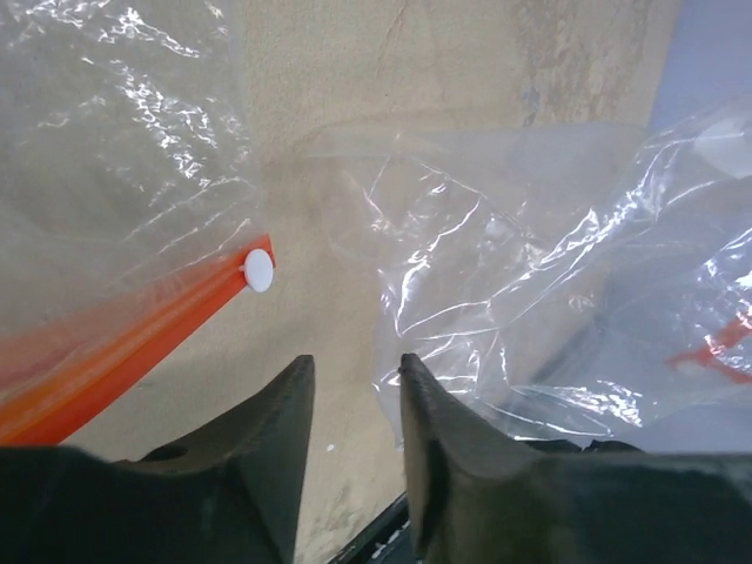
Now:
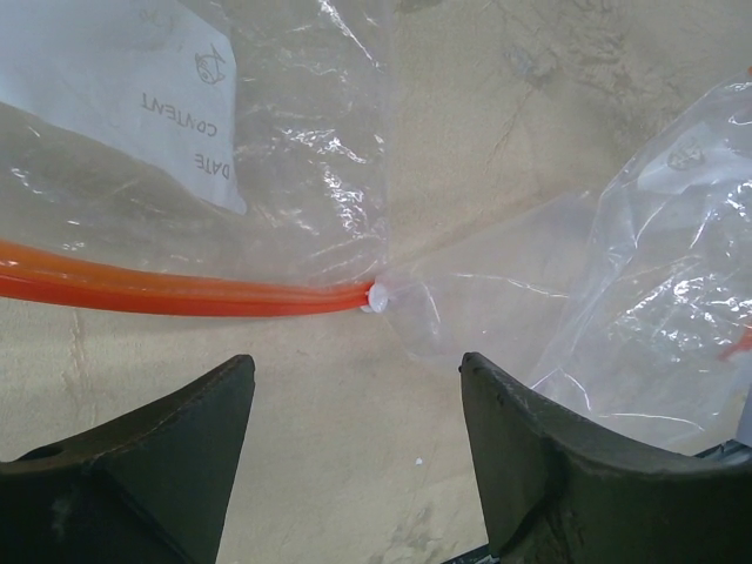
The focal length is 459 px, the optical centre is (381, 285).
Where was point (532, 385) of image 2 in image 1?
[441, 326]
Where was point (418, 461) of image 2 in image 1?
[331, 447]
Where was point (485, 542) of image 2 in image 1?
[405, 488]
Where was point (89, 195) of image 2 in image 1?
out of view
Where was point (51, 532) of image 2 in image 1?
on the gripper
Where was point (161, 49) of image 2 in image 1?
out of view
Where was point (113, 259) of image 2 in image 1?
out of view
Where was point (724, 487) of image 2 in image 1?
on the gripper
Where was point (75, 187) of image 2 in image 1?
out of view
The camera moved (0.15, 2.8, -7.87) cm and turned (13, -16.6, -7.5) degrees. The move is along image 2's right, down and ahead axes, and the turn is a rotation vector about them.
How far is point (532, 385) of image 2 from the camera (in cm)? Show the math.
In image 1: (441, 326)
Lens distortion: small
Corrected for the turn = (441, 326) rotated by (-13, 16.6, 7.5) degrees = (579, 462)
Disparity in y = 462 - 385 = 77 px
Pixels from centre = 462 - 285 = 177 px
Depth = (focal length · move down - pixels from centre · move ahead) / disparity = (459 · 2.8 - 177 · (-7.87)) / 77 = (1285.2 - (-1392.99)) / 77 = 2678.19 / 77 = 34.8 cm
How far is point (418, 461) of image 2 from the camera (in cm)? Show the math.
In image 1: (331, 447)
Lens distortion: small
Corrected for the turn = (331, 447) rotated by (-13, 16.6, 7.5) degrees = (436, 578)
Disparity in y = 578 - 461 = 117 px
Pixels from centre = 578 - 285 = 293 px
Depth = (focal length · move down - pixels from centre · move ahead) / disparity = (459 · 2.8 - 293 · (-7.87)) / 117 = (1285.2 - (-2305.91)) / 117 = 3591.11 / 117 = 30.7 cm
